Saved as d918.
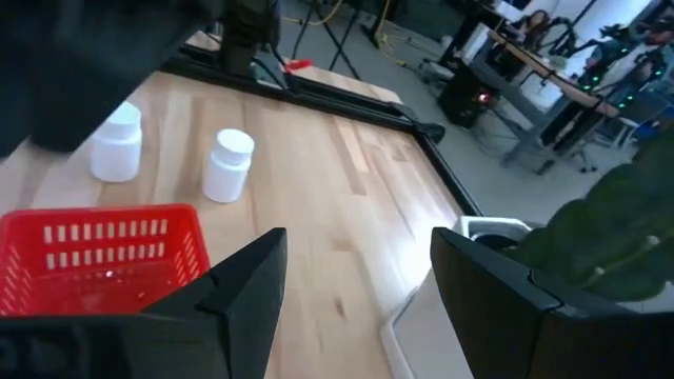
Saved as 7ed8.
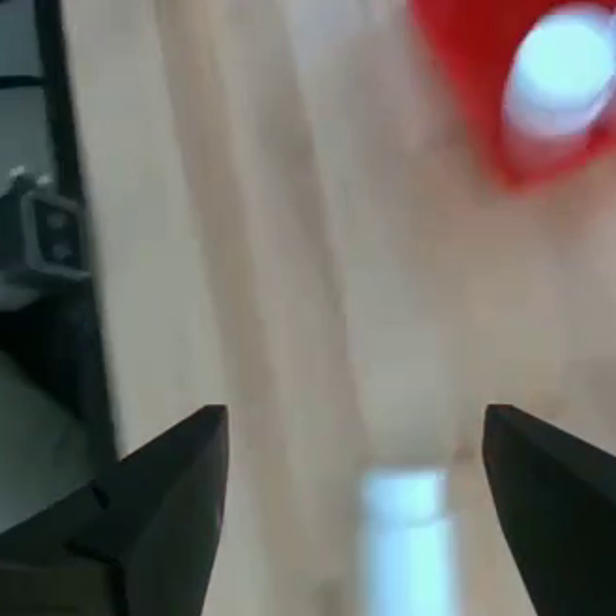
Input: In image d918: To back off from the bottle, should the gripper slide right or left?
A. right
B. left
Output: A
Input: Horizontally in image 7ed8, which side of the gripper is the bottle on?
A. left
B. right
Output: B
